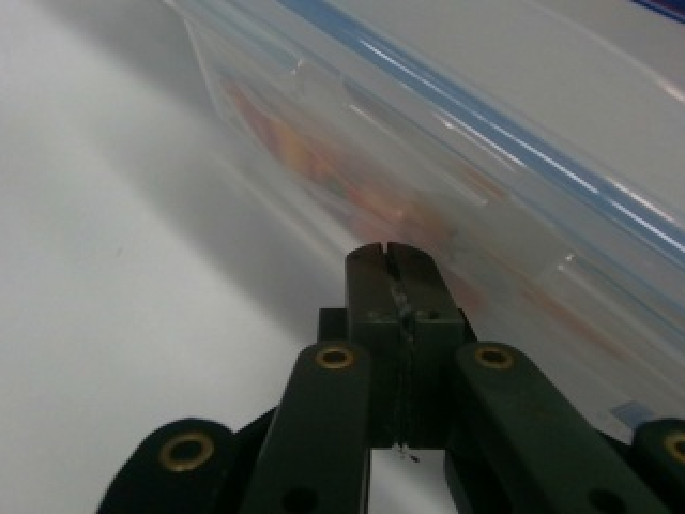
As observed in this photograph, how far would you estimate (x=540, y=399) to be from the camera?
64 millimetres

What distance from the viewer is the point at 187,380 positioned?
0.13 metres

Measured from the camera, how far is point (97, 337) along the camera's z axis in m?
0.14

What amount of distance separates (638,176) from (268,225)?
146 mm

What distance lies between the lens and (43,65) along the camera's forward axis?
0.19 meters

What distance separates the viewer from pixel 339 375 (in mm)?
70

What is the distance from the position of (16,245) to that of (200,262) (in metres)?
0.06

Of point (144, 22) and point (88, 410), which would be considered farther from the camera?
point (144, 22)

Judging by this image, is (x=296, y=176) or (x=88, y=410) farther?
(x=296, y=176)

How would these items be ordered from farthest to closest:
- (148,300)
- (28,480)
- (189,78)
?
(189,78) → (148,300) → (28,480)

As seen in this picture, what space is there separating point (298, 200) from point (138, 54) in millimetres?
104

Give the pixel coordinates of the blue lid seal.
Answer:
(555,161)

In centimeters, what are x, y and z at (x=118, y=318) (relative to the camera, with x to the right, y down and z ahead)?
(-6.7, 1.8, 13.9)

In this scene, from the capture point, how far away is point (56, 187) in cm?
16.2

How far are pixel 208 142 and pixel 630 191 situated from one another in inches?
6.18

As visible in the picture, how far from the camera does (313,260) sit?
0.15m

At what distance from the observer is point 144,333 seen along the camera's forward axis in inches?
5.38

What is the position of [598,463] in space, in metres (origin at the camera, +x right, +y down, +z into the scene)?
(0.029, 0.023, 0.052)
